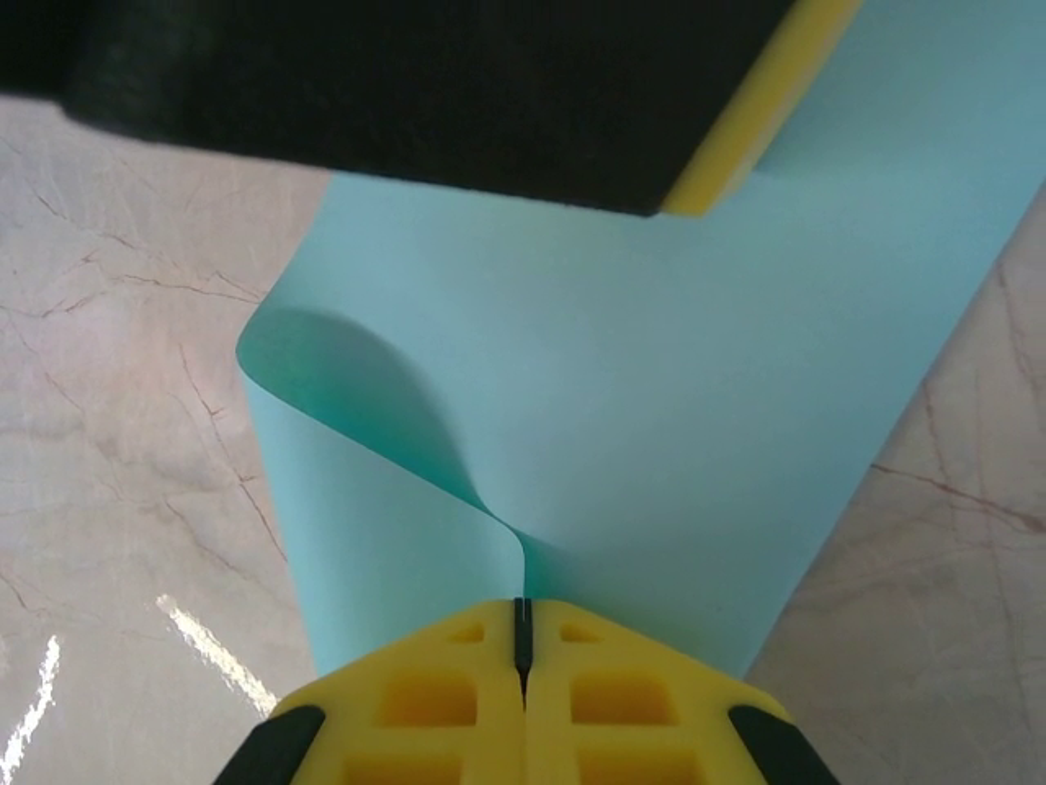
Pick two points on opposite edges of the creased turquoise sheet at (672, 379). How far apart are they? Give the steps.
Real size: about 11.2 cm
Opposite edges: (277, 511), (983, 276)
Size in pixels = sqrt((983 - 277)^2 + (511 - 276)^2) = 744 px
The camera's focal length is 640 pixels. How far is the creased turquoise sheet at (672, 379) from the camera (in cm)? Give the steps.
Distance = focal length * real size / size in pixels = 640 * 11.2 / 744 = 9.6 cm
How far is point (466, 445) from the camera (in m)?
0.102
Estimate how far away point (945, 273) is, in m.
0.077
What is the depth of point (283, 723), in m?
0.060
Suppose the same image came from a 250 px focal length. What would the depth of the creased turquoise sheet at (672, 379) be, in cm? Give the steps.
Distance = focal length * real size / size in pixels = 250 * 11.2 / 744 = 3.8 cm
